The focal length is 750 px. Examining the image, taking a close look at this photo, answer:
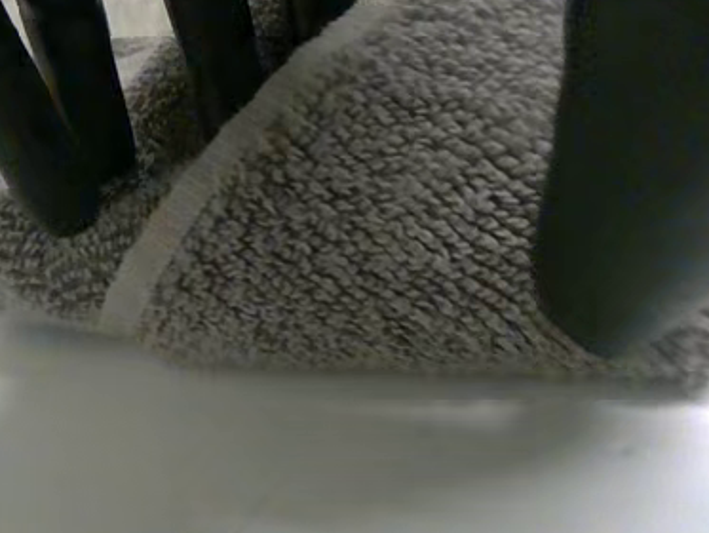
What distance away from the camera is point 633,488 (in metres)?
0.12

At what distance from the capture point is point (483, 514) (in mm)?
116

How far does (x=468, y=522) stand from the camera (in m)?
0.12

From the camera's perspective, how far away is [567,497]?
0.12 m

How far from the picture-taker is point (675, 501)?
11.5 cm

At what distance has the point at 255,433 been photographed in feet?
0.46

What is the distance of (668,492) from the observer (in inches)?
4.57

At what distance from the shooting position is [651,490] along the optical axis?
4.60 inches
